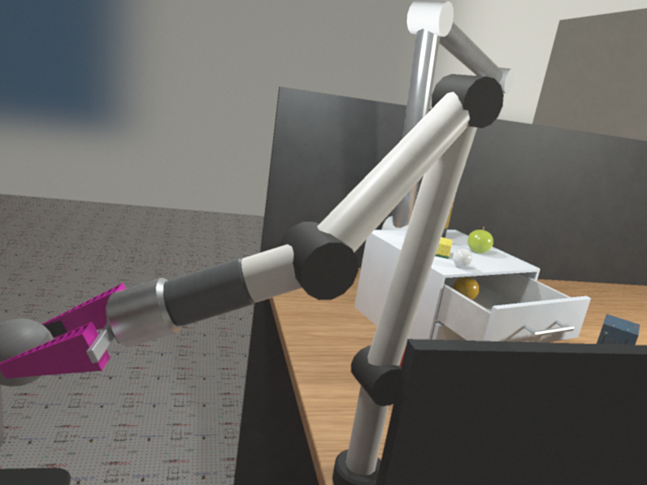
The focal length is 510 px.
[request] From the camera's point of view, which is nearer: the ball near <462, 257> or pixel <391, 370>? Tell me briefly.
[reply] Of pixel <391, 370> and the ball near <462, 257>, the one nearer the lens is pixel <391, 370>.
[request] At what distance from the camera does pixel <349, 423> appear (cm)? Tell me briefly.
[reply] Pixel <349, 423> appears at a camera distance of 90.8 cm.
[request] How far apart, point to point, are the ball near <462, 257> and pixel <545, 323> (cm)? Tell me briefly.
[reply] The actual distance between the ball near <462, 257> and pixel <545, 323> is close to 21.5 cm.
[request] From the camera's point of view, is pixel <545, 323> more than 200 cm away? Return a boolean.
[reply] false
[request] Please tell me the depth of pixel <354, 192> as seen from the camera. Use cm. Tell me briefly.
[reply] The range from the camera to pixel <354, 192> is 52.2 cm.
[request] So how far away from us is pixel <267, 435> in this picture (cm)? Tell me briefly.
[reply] Pixel <267, 435> sits 183.9 cm from the camera.
